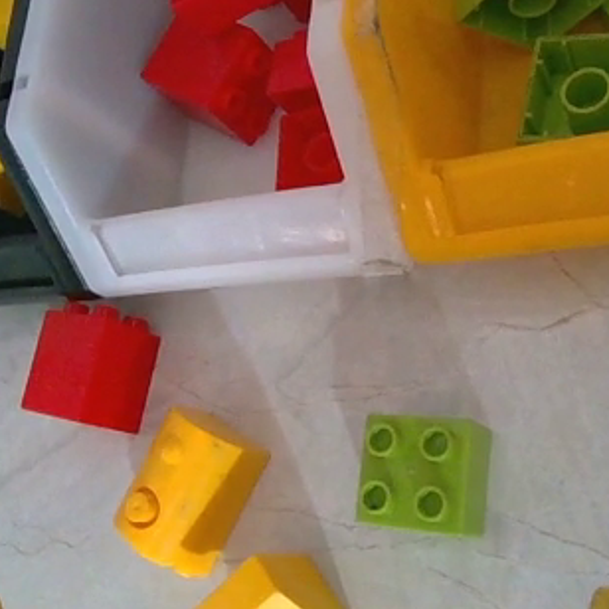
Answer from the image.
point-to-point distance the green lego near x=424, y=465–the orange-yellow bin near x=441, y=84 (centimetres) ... 10.6
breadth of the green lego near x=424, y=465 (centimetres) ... 3.4
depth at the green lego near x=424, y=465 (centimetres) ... 21.4
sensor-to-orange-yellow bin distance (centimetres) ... 21.6
